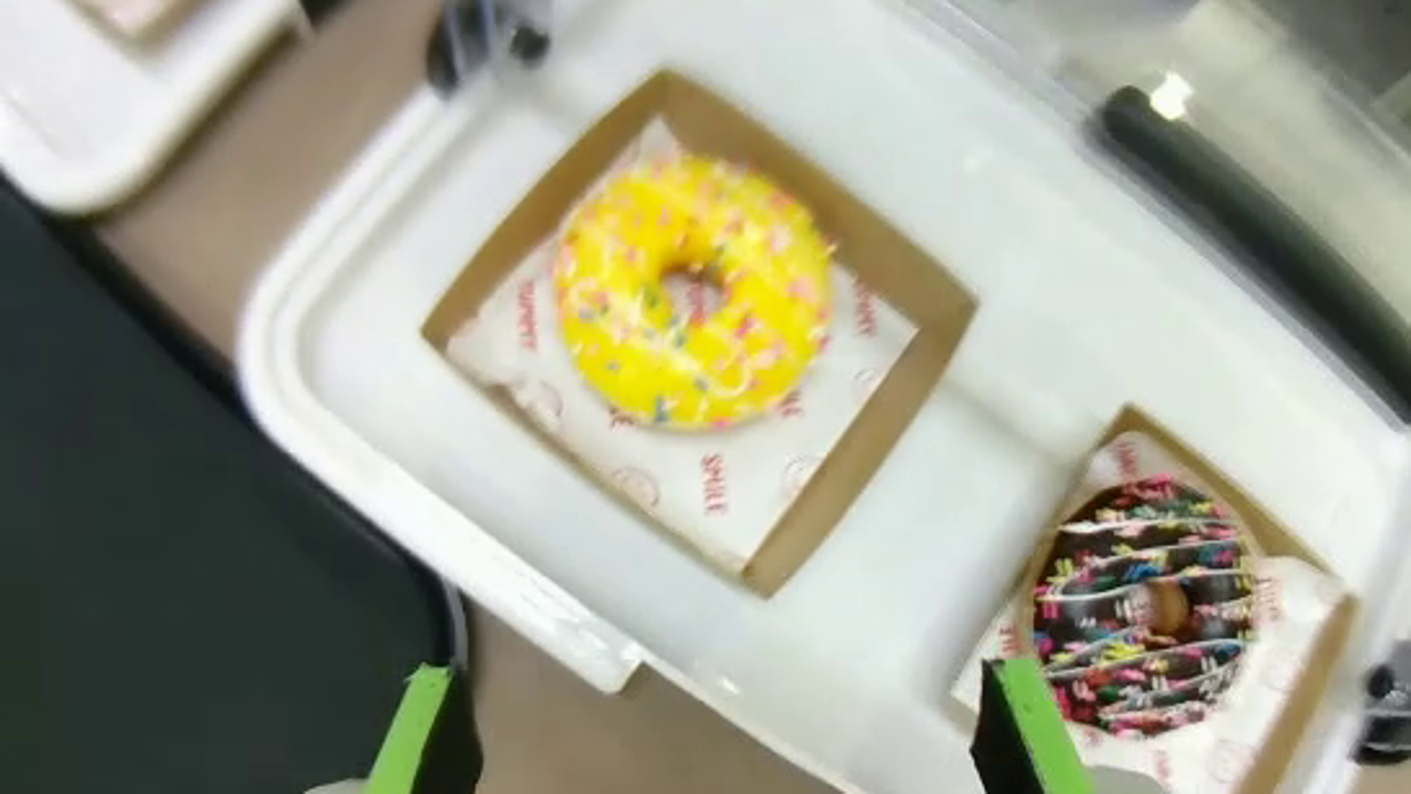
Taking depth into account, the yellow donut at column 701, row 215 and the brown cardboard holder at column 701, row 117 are 0.05 meters apart.
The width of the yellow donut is 0.09 meters.
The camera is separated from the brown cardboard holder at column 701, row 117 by 0.32 meters.
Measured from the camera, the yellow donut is 0.30 meters away.
